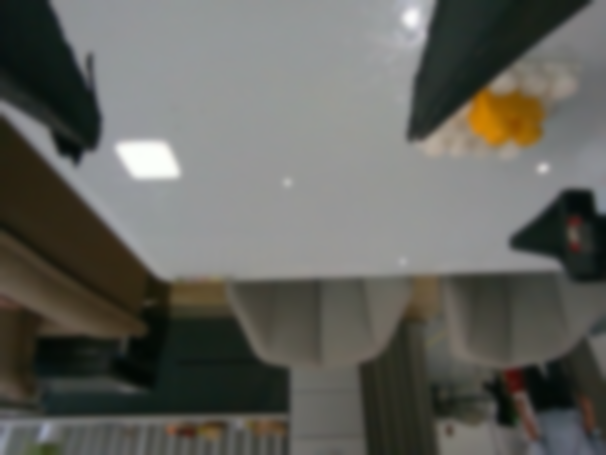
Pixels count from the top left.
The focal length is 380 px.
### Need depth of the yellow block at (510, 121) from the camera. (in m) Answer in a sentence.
Along the camera's viewing axis, the yellow block at (510, 121) is 0.383 metres out.

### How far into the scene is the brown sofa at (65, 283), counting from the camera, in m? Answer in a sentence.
The brown sofa at (65, 283) is at a depth of 1.186 metres.

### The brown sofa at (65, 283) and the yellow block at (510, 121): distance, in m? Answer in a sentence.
The vector from the brown sofa at (65, 283) to the yellow block at (510, 121) has a length of 1.288 metres.

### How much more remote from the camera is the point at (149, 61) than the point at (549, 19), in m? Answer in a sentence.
In this image, the point at (149, 61) is behind the point at (549, 19) by roughly 0.319 metres.

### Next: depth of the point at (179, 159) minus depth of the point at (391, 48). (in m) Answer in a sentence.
The front-to-back separation from the point at (391, 48) back to the point at (179, 159) is 0.146 metres.

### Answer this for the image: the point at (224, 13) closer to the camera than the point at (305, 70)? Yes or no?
Yes.

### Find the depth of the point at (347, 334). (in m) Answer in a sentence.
The point at (347, 334) appears at a camera distance of 1.022 metres.

